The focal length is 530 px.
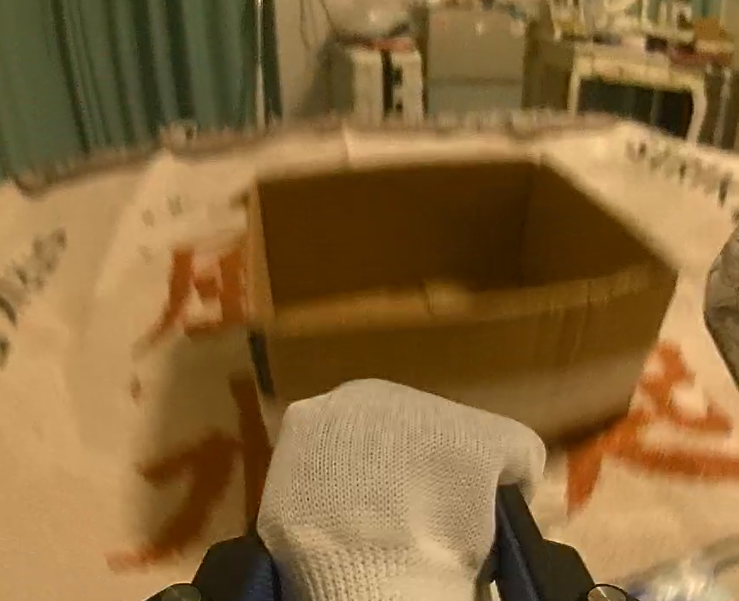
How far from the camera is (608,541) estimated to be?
0.23m

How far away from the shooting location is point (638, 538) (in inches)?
9.07

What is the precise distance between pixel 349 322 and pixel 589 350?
0.12 meters

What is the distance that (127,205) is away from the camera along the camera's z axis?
0.55m

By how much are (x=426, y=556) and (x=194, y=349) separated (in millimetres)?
317

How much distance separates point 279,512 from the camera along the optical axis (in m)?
0.10

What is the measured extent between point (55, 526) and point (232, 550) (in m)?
0.21

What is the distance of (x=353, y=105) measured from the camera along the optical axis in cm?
184.5

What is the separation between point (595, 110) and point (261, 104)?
144.7 centimetres

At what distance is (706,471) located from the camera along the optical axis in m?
0.26

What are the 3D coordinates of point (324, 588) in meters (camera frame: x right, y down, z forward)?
(-0.008, 0.051, 0.084)

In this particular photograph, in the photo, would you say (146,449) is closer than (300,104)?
Yes

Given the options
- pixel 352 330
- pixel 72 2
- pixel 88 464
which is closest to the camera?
pixel 352 330

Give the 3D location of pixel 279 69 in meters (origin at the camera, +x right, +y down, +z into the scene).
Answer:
(-0.382, -0.986, 2.076)

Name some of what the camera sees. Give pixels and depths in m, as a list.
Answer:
- open cardboard box (445, 286): 0.421 m
- white sock (395, 560): 0.086 m

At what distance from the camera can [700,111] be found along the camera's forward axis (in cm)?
196.5

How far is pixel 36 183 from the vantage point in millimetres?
635

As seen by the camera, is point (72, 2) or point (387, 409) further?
point (72, 2)
